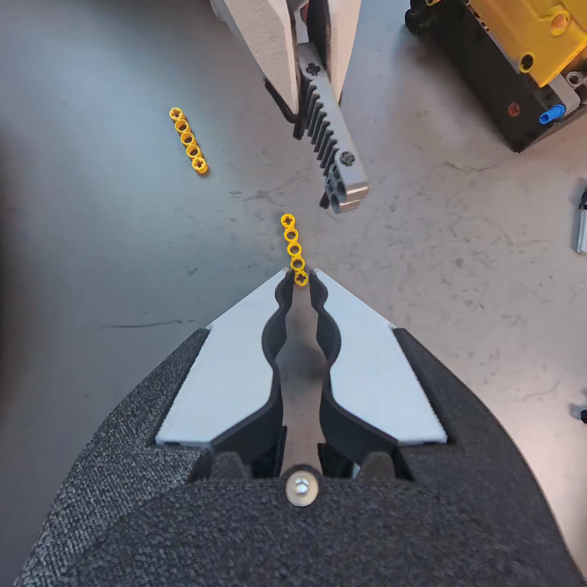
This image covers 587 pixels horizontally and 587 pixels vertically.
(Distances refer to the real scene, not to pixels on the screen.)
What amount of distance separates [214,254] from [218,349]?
84mm

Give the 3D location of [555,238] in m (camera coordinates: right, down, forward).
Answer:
(0.144, -0.030, 0.155)

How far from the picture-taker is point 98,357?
0.154 m

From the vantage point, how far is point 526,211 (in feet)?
0.516

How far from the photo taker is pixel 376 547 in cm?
4.3

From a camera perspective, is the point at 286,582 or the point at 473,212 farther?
the point at 473,212

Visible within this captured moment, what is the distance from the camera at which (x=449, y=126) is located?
165 mm

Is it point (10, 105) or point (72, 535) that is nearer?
point (72, 535)

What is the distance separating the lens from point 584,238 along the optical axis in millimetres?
150

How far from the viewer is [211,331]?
0.095 m

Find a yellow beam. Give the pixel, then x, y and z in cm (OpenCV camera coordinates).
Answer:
[294, 249], at (0.1, -2.3, 15.8)

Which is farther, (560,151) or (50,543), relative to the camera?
(560,151)

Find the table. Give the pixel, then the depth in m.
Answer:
[427,290], 0.154 m

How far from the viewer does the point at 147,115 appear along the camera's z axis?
17.1 cm

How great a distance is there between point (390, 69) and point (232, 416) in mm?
202

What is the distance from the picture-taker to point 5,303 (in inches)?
6.24

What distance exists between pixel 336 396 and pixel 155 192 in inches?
5.93

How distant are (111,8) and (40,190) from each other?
117mm

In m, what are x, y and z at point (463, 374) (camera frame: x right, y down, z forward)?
(0.089, 0.042, 0.147)
